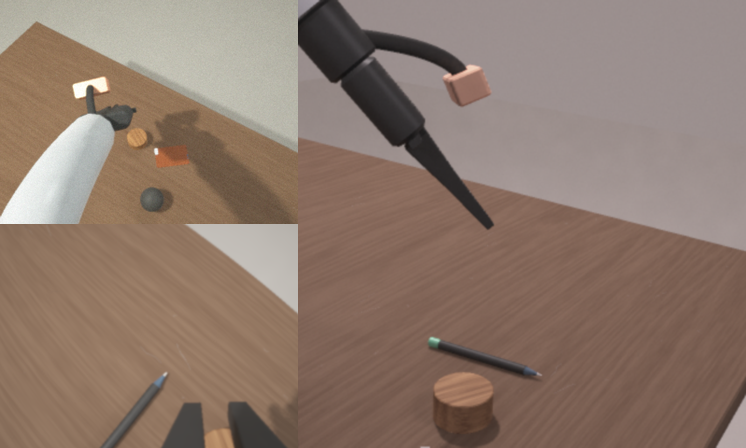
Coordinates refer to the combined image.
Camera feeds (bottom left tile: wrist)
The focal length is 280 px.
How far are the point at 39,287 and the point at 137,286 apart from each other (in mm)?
118

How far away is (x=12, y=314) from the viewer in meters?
0.30

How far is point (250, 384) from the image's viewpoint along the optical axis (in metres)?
0.27

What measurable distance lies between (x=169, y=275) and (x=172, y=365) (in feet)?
0.36

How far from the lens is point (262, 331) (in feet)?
0.96

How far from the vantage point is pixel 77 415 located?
25.9 cm

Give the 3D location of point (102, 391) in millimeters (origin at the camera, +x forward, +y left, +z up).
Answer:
(268, 46, -54)

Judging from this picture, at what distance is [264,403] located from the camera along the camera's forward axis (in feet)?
0.86

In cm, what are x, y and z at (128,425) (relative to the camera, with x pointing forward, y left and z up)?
(24.7, 2.0, -8.1)

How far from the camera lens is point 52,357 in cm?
28.2

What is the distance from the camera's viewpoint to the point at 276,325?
29.7 cm

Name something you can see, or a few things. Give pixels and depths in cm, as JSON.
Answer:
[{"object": "pen", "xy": [122, 427], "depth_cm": 24.5}]

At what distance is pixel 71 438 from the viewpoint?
25.0cm
